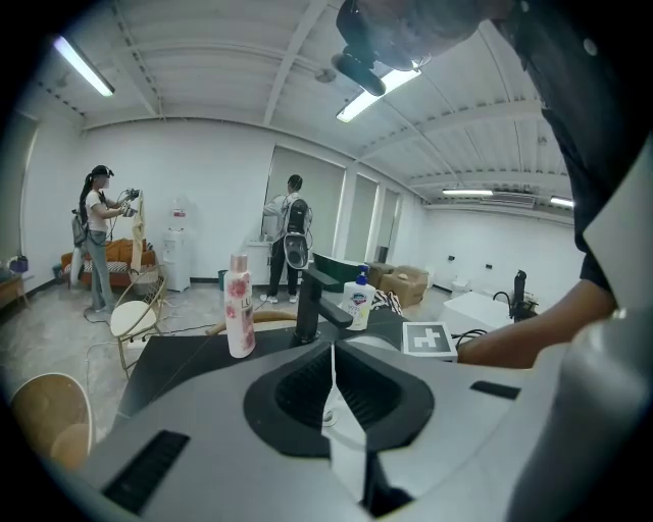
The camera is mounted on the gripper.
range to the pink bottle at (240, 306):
248 millimeters
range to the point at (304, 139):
2421 millimeters
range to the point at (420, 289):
2656 millimeters
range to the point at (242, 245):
2378 millimeters
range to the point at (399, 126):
1779 millimeters
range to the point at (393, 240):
4163 millimeters
